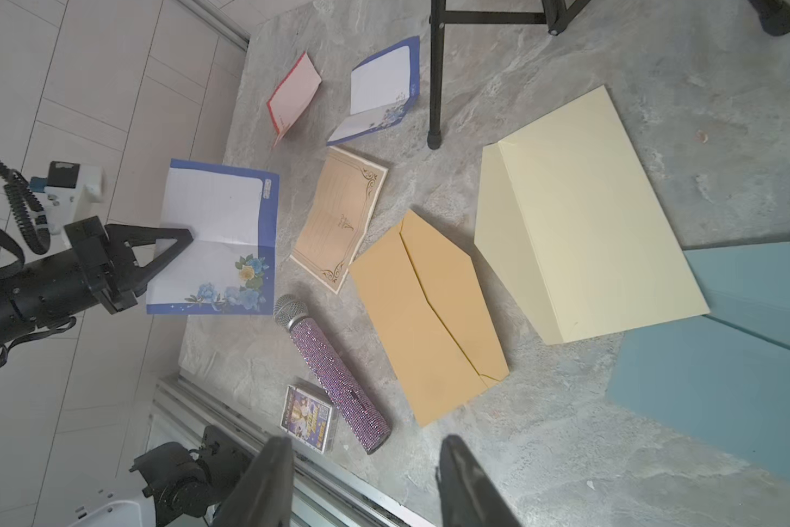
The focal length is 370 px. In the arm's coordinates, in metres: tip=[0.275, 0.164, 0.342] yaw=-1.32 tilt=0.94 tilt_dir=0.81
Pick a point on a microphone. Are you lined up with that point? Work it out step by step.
Microphone: at (336, 377)
Where the gripper would land, going straight down: (568, 385)
Gap right in the picture ≈ -0.263 m
Gap up in the picture ≈ 0.001 m
Picture right, in the arm's axes = (cos(yaw), sin(yaw)) = (cos(-1.32), sin(-1.32)) = (0.248, -0.969)
Picture up, in the arm's axes = (-sin(yaw), cos(yaw)) = (0.969, 0.248)
Move = gap right × picture right + gap up × picture up = -0.263 × (0.248, -0.969) + 0.001 × (0.969, 0.248) = (-0.064, 0.255) m
Target = tip + move = (0.275, 0.164) + (-0.064, 0.255) = (0.211, 0.419) m
Distance to move = √((-0.064)² + 0.255²) = 0.263 m
Lined up (within 0.02 m)? 0.263 ≥ 0.02, so no
